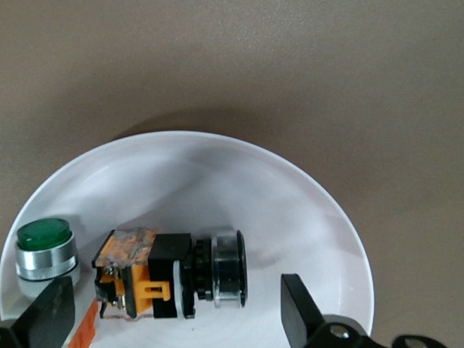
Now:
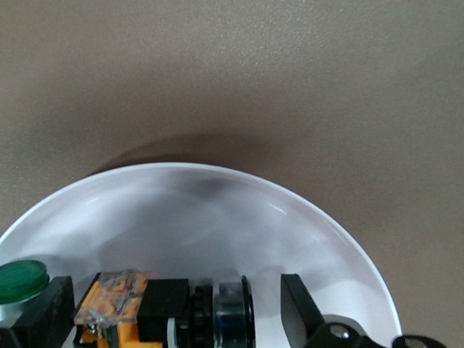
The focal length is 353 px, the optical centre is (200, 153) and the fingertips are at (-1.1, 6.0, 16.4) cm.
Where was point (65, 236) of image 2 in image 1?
[85, 198]
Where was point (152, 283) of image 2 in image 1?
[159, 236]
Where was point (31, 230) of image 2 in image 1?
[55, 192]
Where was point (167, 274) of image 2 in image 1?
[172, 231]
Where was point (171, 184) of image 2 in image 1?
[176, 152]
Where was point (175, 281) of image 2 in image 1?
[179, 235]
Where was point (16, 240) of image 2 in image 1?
[42, 201]
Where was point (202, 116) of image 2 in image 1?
[202, 92]
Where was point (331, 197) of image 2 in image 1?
[315, 163]
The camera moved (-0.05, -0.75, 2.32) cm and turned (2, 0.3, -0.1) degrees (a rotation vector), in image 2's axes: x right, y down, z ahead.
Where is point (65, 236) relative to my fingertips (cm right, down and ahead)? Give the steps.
Same point in image 1: (85, 198)
Lens distortion: small
Corrected for the turn = (85, 198) rotated by (-2, -0.3, 0.1) degrees = (82, 210)
Disparity in y = 210 - 236 = -26 px
Pixels from centre = 210 - 153 = 57 px
Depth = (focal length · move down - pixels from centre · move ahead) / disparity = (353 · (-0.75) - 57 · 2.32) / (-26) = (-264.75 - 132.24) / (-26) = -396.99 / (-26) = 15.3 cm
Right of the camera = (x - centre x) · depth / focal length = (65 - 200) · 15.3 / 353 = -5.9 cm
Down from the camera = (y - centre y) · depth / focal length = (236 - 153) · 15.3 / 353 = 3.6 cm
Offset = (right, down, depth) - fingertips = (-5.9, 3.6, 15.3) - (-1.1, 6.0, 16.4) = (-4.8, -2.4, -1.1) cm
Between the fingers? no
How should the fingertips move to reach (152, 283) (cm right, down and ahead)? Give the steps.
Same point in image 1: (159, 236)
Lens distortion: small
Corrected for the turn = (159, 236) rotated by (-2, -0.3, 0.1) degrees = (157, 249)
Disparity in y = 249 - 283 = -34 px
Pixels from centre = 249 - 153 = 96 px
Depth = (focal length · move down - pixels from centre · move ahead) / disparity = (353 · (-0.75) - 96 · 2.32) / (-34) = (-264.75 - 222.72) / (-34) = -487.47 / (-34) = 14.3 cm
Right of the camera = (x - centre x) · depth / focal length = (152 - 200) · 14.3 / 353 = -1.9 cm
Down from the camera = (y - centre y) · depth / focal length = (283 - 153) · 14.3 / 353 = 5.3 cm
Offset = (right, down, depth) - fingertips = (-1.9, 5.3, 14.3) - (-1.1, 6.0, 16.4) = (-0.8, -0.7, -2.1) cm
Between the fingers? yes
